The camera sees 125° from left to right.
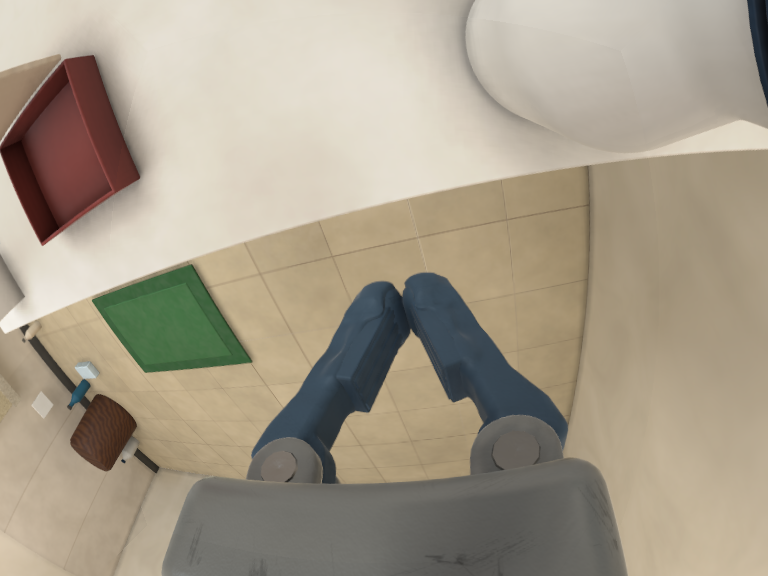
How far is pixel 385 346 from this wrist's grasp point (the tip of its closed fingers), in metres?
0.024

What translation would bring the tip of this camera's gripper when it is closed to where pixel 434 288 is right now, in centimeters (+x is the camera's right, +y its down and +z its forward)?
(0.7, -0.4, -1.7)

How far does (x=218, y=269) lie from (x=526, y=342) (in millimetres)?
1277

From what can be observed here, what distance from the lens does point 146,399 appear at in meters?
1.928

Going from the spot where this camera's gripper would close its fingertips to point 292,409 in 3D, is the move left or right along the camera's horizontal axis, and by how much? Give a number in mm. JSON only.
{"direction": "left", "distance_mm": 32}

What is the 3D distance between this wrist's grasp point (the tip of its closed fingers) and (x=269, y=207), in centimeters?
12.1

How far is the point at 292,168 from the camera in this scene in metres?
0.185

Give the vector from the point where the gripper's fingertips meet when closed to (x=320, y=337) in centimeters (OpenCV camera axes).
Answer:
(-27.0, 20.0, 130.0)

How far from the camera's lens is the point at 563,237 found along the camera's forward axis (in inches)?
42.70

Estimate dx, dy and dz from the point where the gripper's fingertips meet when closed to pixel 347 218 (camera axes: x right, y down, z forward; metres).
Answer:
(-0.126, -0.230, 0.994)

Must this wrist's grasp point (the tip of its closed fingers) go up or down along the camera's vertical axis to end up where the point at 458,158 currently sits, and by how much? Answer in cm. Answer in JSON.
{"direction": "up", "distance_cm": 7.4}

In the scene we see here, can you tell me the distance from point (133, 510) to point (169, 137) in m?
3.691

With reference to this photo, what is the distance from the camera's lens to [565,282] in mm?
1183

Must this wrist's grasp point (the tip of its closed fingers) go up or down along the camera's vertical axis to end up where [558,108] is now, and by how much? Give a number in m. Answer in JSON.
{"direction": "up", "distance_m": 0.056}

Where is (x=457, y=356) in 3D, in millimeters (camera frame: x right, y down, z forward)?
(18, 17, 84)

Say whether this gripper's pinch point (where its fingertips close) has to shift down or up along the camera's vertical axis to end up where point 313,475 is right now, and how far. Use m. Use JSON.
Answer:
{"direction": "down", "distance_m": 0.035}

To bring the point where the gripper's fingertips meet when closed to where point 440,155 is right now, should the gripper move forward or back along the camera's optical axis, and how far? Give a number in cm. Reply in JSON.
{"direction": "forward", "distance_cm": 5.3}

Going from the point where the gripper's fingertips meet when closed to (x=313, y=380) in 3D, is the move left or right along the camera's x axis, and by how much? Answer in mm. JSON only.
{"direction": "left", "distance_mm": 27}

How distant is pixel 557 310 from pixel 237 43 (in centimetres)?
136.3

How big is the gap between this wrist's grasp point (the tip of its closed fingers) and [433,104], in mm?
106
